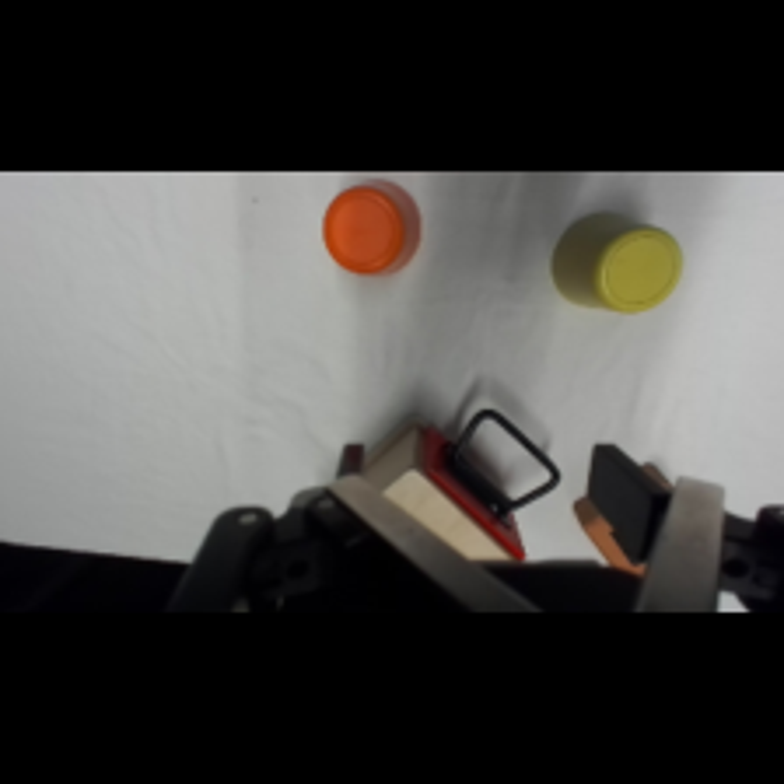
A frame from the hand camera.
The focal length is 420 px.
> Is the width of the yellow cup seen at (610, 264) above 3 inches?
no
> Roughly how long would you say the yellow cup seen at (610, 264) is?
3.8 inches
